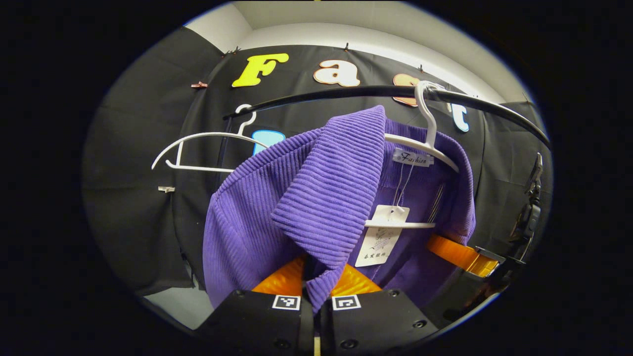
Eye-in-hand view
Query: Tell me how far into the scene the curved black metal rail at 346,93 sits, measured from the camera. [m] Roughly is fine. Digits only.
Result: 0.18
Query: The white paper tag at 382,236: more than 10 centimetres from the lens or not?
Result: Yes
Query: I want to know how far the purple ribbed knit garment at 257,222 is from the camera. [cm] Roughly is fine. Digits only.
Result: 11
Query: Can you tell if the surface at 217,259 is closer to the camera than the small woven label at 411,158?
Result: Yes
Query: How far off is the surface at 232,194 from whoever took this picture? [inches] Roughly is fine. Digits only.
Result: 4
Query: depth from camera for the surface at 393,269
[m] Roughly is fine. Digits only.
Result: 0.16
